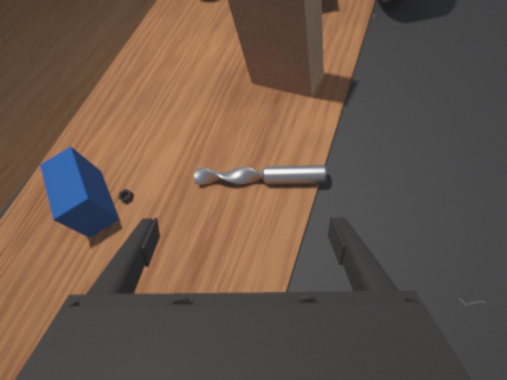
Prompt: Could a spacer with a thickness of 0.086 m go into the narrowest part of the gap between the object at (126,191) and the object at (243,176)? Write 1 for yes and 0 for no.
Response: 0

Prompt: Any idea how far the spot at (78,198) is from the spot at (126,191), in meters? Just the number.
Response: 0.039

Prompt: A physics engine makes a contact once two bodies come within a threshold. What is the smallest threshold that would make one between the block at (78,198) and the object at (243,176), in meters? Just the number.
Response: 0.064

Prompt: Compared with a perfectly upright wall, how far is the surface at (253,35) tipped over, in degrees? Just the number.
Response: 0

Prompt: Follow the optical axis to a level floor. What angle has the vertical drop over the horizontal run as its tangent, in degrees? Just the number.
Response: 60

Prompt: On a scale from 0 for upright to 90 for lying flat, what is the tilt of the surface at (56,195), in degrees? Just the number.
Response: 90

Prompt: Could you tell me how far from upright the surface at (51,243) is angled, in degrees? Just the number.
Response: 90

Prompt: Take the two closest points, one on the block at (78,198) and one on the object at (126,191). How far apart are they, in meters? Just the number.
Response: 0.006

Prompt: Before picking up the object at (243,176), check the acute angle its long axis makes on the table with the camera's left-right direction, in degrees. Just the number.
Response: 6

